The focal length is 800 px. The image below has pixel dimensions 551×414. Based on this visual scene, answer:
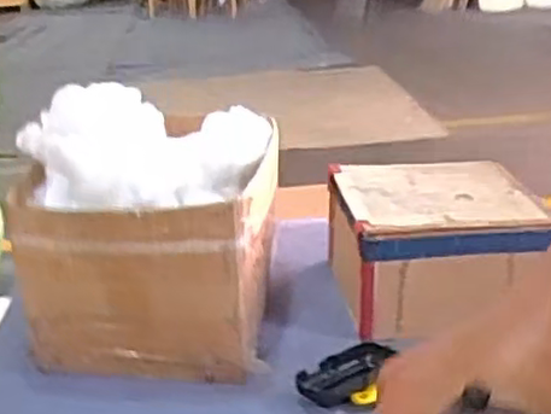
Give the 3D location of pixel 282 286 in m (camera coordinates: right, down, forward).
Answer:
(0.009, 0.100, 1.010)

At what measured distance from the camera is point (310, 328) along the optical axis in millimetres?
920

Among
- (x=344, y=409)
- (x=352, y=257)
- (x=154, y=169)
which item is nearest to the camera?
(x=344, y=409)

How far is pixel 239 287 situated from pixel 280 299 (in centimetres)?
21.2

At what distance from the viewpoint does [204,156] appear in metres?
0.876

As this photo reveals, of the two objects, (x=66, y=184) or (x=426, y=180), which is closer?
(x=66, y=184)

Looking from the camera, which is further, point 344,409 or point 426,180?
point 426,180

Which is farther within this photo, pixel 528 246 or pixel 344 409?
pixel 528 246

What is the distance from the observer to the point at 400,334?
88.5 centimetres

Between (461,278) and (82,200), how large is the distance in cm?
40.2

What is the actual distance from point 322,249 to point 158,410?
1.511 ft

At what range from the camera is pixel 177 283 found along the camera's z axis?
30.28 inches

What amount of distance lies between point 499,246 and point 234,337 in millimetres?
289

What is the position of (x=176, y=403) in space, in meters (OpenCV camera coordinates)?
(-0.099, 0.197, 0.783)

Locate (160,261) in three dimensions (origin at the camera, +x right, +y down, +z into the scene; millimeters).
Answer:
(-110, 51, 758)

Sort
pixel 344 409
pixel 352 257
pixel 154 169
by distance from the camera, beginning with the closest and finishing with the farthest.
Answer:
pixel 344 409
pixel 154 169
pixel 352 257

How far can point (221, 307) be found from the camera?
0.780 meters

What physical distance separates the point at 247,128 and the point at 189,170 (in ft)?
0.253

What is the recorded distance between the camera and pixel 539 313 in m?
0.288

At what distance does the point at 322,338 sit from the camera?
89.8 cm

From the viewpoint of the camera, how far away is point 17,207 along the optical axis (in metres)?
0.761

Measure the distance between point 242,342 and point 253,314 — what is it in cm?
3.0

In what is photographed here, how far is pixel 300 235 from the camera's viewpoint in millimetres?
1190
